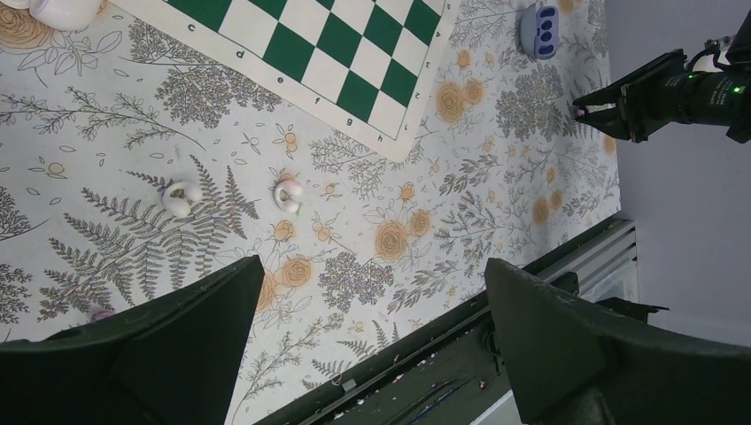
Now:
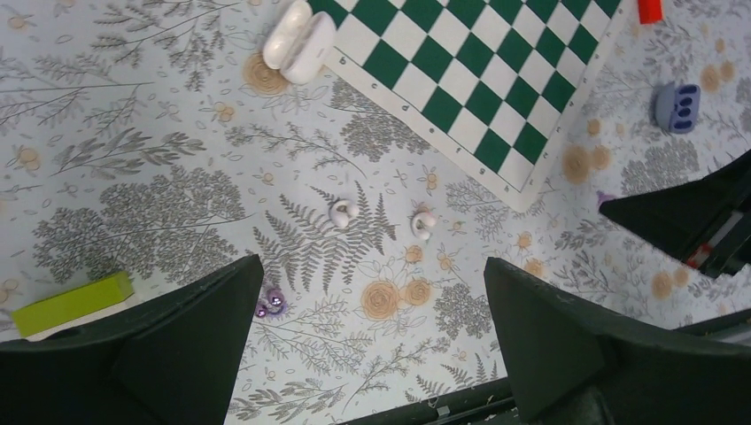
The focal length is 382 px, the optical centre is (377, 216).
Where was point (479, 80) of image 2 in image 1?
[330, 12]
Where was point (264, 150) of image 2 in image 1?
[39, 132]
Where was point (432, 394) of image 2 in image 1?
[333, 374]
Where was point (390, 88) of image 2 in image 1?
[215, 30]
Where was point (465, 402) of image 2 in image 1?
[370, 370]
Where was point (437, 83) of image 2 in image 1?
[278, 19]
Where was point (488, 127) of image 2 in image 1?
[349, 69]
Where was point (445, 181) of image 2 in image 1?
[307, 140]
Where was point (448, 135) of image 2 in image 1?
[302, 84]
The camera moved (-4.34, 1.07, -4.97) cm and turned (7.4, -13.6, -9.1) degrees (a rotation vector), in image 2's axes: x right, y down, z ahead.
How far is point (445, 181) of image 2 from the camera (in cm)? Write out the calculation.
Same point in image 1: (307, 140)
Lens distortion: small
Without the rotation = (307, 140) rotated by (-7.4, 13.6, 9.1) degrees = (407, 188)
Shift in x = 407 − 445 = -38 px
Pixels from centre = 407 − 377 = 30 px
Depth = (focal length × move right − pixels from centre × move ahead) ÷ shift = (382 × (-4.34) − 30 × (-4.97)) ÷ (-38) = (-1657.88 − (-149.1)) ÷ (-38) = -1508.78 ÷ (-38) = 39.7 cm
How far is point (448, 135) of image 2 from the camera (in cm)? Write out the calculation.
Same point in image 1: (302, 84)
Lens distortion: small
Without the rotation = (302, 84) rotated by (-7.4, 13.6, 9.1) degrees = (411, 136)
Shift in x = 411 − 448 = -37 px
Pixels from centre = 411 − 377 = 34 px
Depth = (focal length × move right − pixels from centre × move ahead) ÷ shift = (382 × (-4.34) − 34 × (-4.97)) ÷ (-37) = (-1657.88 − (-168.98)) ÷ (-37) = -1488.9 ÷ (-37) = 40.2 cm
